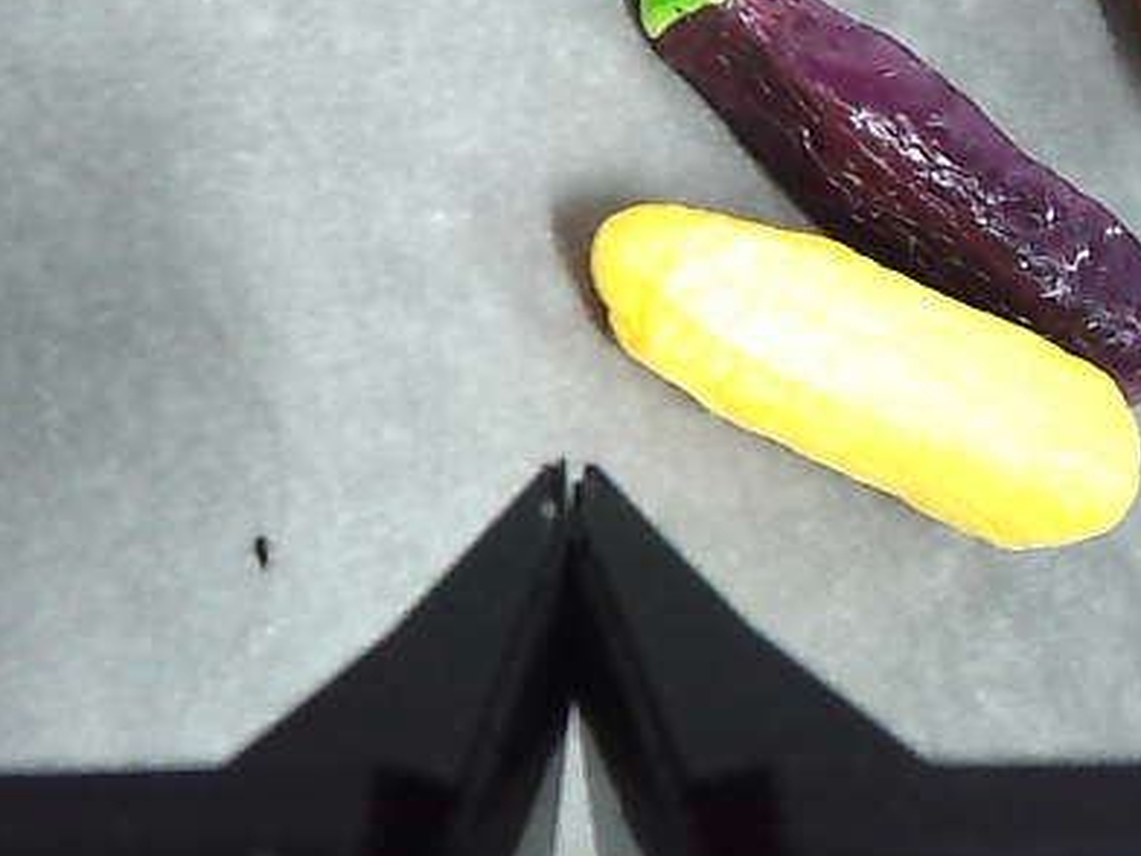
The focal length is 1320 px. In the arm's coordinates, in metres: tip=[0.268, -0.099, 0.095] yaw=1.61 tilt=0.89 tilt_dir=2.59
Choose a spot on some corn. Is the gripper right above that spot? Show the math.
Corn: at (822, 350)
Going straight down, the gripper lands at: (252, 581)
Offset right in the picture ~ 0.092 m
Offset up in the picture ~ 0.042 m
Picture right, in the arm's axes = (cos(yaw), sin(yaw)) = (cos(1.61), sin(1.61)) = (-0.039, 0.999)
Picture up, in the arm's axes = (-sin(yaw), cos(yaw)) = (-0.999, -0.039)
Move = offset right * picture right + offset up * picture up = 0.092 * (-0.039, 0.999) + 0.042 * (-0.999, -0.039) = (-0.046, 0.090) m
Goal = tip + move = (0.268, -0.099) + (-0.046, 0.090) = (0.222, -0.009) m
Distance to move = sqrt((-0.046)**2 + 0.090**2) = 0.101 m
Lined up (within 0.02 m)? 0.101 >= 0.02, so no
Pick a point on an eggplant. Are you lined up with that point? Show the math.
Eggplant: at (886, 155)
Going straight down, the gripper lands at: (252, 581)
Offset right in the picture ~ 0.116 m
Offset up in the picture ~ 0.088 m
Picture right, in the arm's axes = (cos(yaw), sin(yaw)) = (cos(1.61), sin(1.61)) = (-0.039, 0.999)
Picture up, in the arm's axes = (-sin(yaw), cos(yaw)) = (-0.999, -0.039)
Move = offset right * picture right + offset up * picture up = 0.116 * (-0.039, 0.999) + 0.088 * (-0.999, -0.039) = (-0.092, 0.112) m
Goal = tip + move = (0.268, -0.099) + (-0.092, 0.112) = (0.176, 0.013) m
Distance to move = sqrt((-0.092)**2 + 0.112**2) = 0.145 m
Lined up (within 0.02 m)? 0.145 >= 0.02, so no
